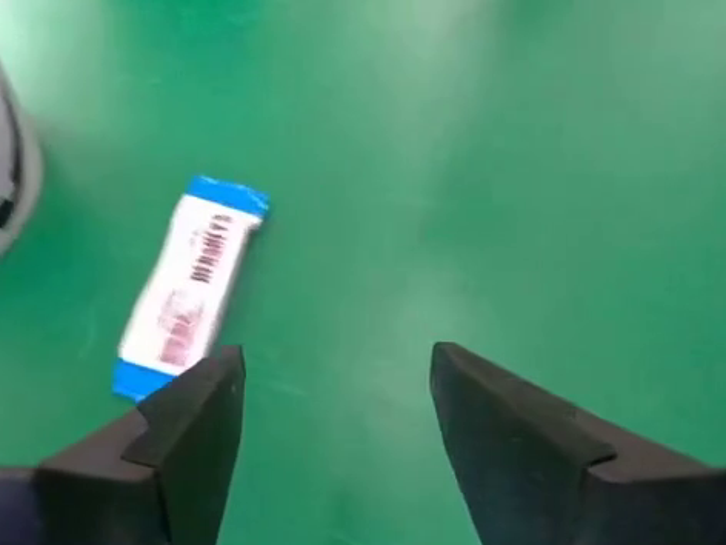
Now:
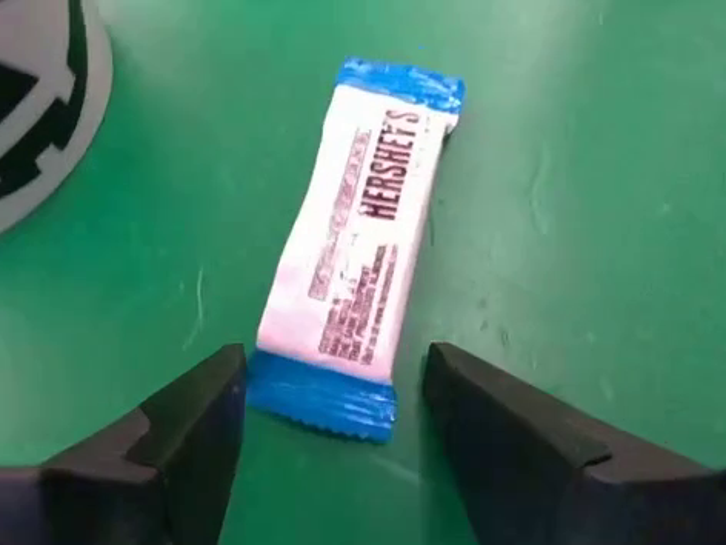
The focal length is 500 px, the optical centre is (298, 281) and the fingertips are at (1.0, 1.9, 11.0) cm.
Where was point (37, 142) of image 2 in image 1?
out of view
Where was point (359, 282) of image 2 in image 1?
[186, 321]
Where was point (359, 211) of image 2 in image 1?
[190, 277]
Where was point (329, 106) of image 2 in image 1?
[177, 207]
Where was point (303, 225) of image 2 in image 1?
[154, 285]
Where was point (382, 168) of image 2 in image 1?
[206, 250]
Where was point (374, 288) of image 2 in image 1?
[195, 324]
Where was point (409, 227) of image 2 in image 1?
[221, 288]
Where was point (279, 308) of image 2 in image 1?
[135, 335]
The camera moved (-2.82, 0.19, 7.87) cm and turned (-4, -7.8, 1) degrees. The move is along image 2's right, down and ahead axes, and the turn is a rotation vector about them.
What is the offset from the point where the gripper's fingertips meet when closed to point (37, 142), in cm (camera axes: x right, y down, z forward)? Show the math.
In image 1: out of view, so can't triangulate
Depth by eye ≈ 12.3 cm
Right of the camera = (x - centre x) · depth / focal length = (37 - 298) · 12.3 / 500 = -6.4 cm
Down from the camera = (y - centre y) · depth / focal length = (142 - 281) · 12.3 / 500 = -3.4 cm
From the fingertips = (right, down, depth) - fingertips = (-6.4, -3.4, 12.3) - (1.0, 1.9, 11.0) = (-7.4, -5.3, 1.3) cm
Would the fingertips close on that exact spot? no
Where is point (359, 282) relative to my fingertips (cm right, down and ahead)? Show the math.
In image 1: (186, 321)
Lens distortion: small
With the camera's turn undone = (186, 321) rotated by (4, 7.8, -1) degrees = (256, 287)
Shift in x = 256 - 359 = -103 px
Pixels from centre = 256 - 298 = -42 px
Depth = (focal length · move right - pixels from centre · move ahead) / shift = (500 · (-2.82) - (-42) · 7.87) / (-103) = (-1410 - (-330.54)) / (-103) = -1079.46 / (-103) = 10.5 cm
Right of the camera = (x - centre x) · depth / focal length = (359 - 298) · 10.5 / 500 = 1.3 cm
Down from the camera = (y - centre y) · depth / focal length = (282 - 281) · 10.5 / 500 = 0.0 cm
From the fingertips = (right, down, depth) - fingertips = (1.3, 0.0, 10.5) - (1.0, 1.9, 11.0) = (0.3, -1.9, -0.5) cm
Would the fingertips close on that exact spot? no
